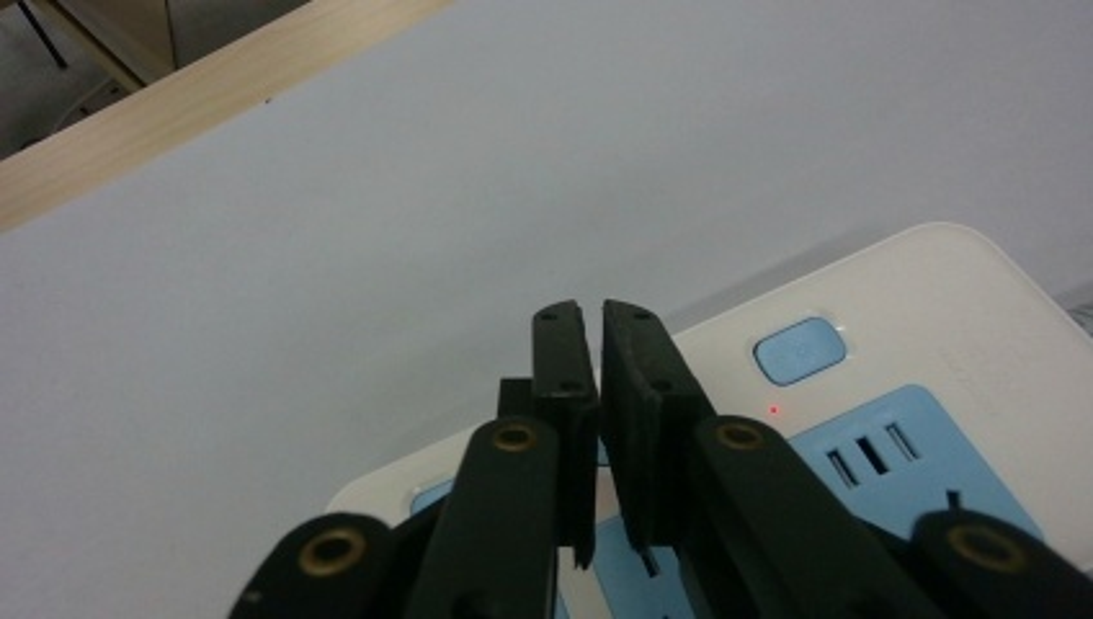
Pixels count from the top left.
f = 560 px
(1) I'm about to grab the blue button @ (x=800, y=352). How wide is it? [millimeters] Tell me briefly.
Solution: The span of the blue button @ (x=800, y=352) from edge to edge is 11 millimeters.
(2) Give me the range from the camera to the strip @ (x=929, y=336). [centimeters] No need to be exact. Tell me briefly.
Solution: Along the camera's viewing axis, the strip @ (x=929, y=336) is 12 centimeters out.
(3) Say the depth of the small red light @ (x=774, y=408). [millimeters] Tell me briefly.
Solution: The estimated depth of the small red light @ (x=774, y=408) from the camera is 118 millimeters.
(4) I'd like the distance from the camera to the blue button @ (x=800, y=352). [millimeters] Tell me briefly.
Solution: From the viewpoint of this photo, the blue button @ (x=800, y=352) is 122 millimeters away.
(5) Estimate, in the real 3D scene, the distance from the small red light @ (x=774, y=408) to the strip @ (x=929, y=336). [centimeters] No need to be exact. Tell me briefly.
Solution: The 3D distance between the small red light @ (x=774, y=408) and the strip @ (x=929, y=336) comes to 4 centimeters.
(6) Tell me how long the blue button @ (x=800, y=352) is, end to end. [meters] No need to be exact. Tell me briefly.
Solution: From one end to the other, the blue button @ (x=800, y=352) is roughly 0.02 meters.
